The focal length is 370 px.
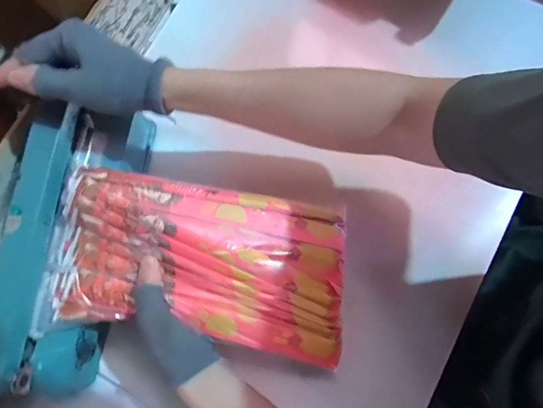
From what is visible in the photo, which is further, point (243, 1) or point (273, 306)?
point (243, 1)

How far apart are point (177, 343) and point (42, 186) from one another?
18.4 centimetres

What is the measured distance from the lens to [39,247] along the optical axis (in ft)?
1.081

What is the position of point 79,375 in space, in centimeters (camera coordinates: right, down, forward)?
(-19.6, 17.4, 36.5)

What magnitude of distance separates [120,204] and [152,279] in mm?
75

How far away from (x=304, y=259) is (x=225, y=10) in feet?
1.090

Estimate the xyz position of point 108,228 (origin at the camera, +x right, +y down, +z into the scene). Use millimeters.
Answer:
(-146, 22, 324)

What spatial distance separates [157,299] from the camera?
1.070 ft

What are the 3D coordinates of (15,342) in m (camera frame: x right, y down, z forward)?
(-0.223, 0.121, 0.313)

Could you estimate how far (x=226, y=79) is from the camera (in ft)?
1.031

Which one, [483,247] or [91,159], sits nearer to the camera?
[91,159]

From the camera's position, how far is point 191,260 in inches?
13.31

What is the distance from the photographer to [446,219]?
415mm

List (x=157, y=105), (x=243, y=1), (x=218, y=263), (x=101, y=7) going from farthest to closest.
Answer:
(x=243, y=1)
(x=101, y=7)
(x=218, y=263)
(x=157, y=105)

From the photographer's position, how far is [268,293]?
0.349 m

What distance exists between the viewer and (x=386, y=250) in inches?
16.84

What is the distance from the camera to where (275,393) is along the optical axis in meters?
0.392

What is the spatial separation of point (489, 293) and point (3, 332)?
21.25 inches

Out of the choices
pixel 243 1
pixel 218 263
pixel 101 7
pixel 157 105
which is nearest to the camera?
pixel 157 105

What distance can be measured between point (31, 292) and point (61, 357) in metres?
0.072

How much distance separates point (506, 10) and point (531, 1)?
2.7 cm

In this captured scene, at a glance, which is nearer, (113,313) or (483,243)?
(113,313)

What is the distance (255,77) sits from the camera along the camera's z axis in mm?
314
